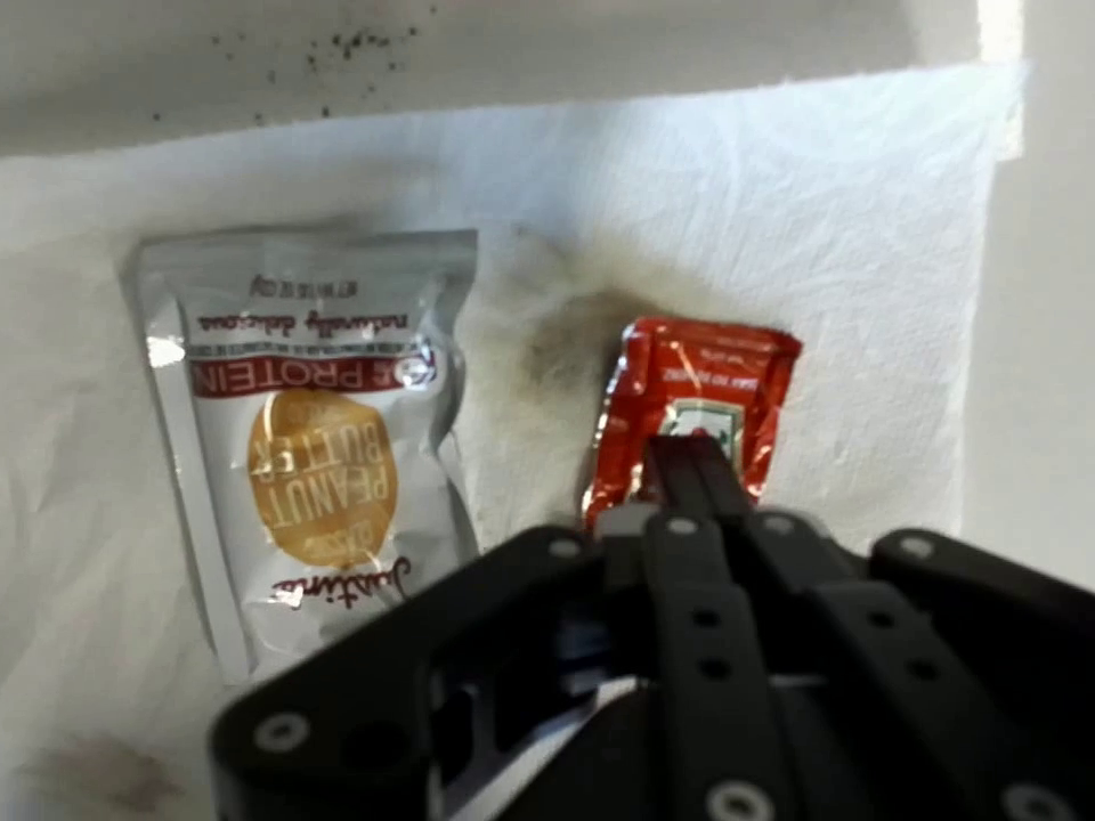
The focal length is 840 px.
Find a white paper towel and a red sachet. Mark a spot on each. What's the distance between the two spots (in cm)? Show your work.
White paper towel: pixel (776, 206), depth ≈ 16.8 cm
Red sachet: pixel (699, 380), depth ≈ 17.6 cm
Offset across the image ≈ 3.7 cm
Depth offset = 17.6 − 16.8 = 0.8 cm
Straight-line distance = √(offset across the image² + depth offset²) = √(3.7² + 0.8²) = 3.8 cm
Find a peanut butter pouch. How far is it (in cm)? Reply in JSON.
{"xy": [299, 320], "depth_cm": 16.8}
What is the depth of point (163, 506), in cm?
18.9
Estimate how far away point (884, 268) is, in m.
0.174
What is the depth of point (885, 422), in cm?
18.7
